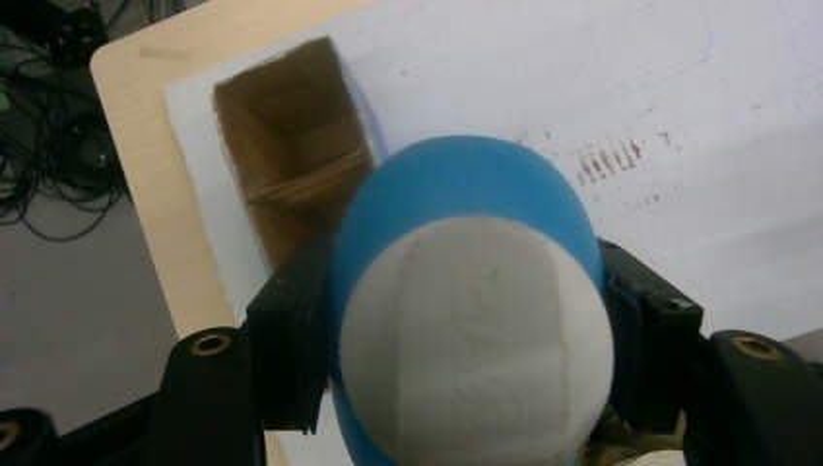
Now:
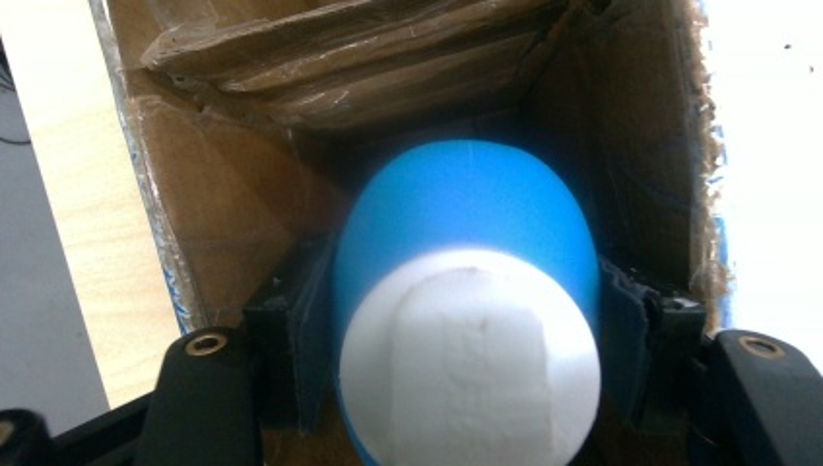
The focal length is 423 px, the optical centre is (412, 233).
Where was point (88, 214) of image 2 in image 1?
[177, 266]
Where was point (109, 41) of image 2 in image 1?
[241, 194]
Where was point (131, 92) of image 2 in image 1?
[247, 206]
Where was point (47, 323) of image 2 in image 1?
[88, 389]
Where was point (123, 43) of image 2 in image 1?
[244, 194]
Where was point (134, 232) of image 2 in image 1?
[204, 272]
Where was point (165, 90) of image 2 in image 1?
[254, 204]
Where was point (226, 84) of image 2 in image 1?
[268, 198]
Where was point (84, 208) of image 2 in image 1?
[174, 263]
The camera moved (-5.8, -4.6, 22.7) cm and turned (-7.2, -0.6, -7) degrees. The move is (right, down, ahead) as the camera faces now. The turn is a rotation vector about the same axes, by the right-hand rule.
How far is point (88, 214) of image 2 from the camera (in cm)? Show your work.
Match in image 1: (177, 266)
Lens distortion: small
With the camera's turn undone = (177, 266) rotated by (7.2, 0.6, 7) degrees = (183, 184)
Disparity in x = 183 − 88 = 95 px
Pixels from centre = 183 − 412 = -229 px
Depth = (focal length × move right − pixels from centre × move ahead) / disparity = (423 × (-5.8) − (-229) × 22.7) / 95 = (-2453.4 − (-5198.3)) / 95 = 2744.9 / 95 = 28.9 cm
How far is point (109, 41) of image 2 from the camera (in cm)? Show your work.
Match in image 1: (241, 194)
Lens distortion: small
With the camera's turn undone = (241, 194) rotated by (7.2, 0.6, 7) degrees = (252, 119)
Disparity in x = 252 − 109 = 143 px
Pixels from centre = 252 − 412 = -160 px
Depth = (focal length × move right − pixels from centre × move ahead) / disparity = (423 × (-5.8) − (-160) × 22.7) / 143 = (-2453.4 − (-3632)) / 143 = 1178.6 / 143 = 8.2 cm
